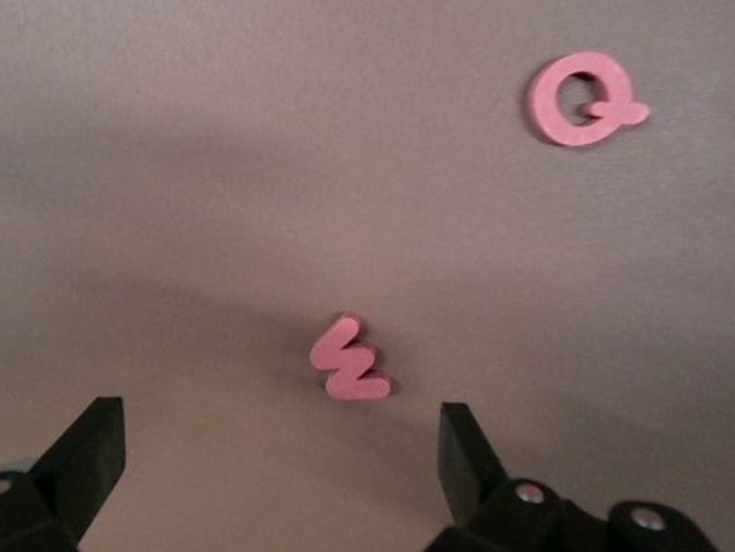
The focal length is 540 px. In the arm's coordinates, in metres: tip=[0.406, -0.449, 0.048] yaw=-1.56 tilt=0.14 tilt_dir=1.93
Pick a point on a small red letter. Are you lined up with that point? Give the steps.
Small red letter: at (348, 361)
Where the gripper would land: (309, 358)
Gap right in the image ≈ 0.017 m
Gap up in the image ≈ 0.002 m
Image right, in the arm's axes = (cos(yaw), sin(yaw)) = (cos(-1.56), sin(-1.56)) = (0.011, -1.000)
Image up, in the arm's axes = (-sin(yaw), cos(yaw)) = (1.000, 0.011)
Move = gap right × image right + gap up × image up = 0.017 × (0.011, -1.000) + 0.002 × (1.000, 0.011) = (0.002, -0.017) m
Target = tip + move = (0.406, -0.449) + (0.002, -0.017) = (0.408, -0.466) m
Length of the move = √(0.002² + (-0.017)²) = 0.017 m
Lined up (within 0.02 m)? 0.017 < 0.02, so yes
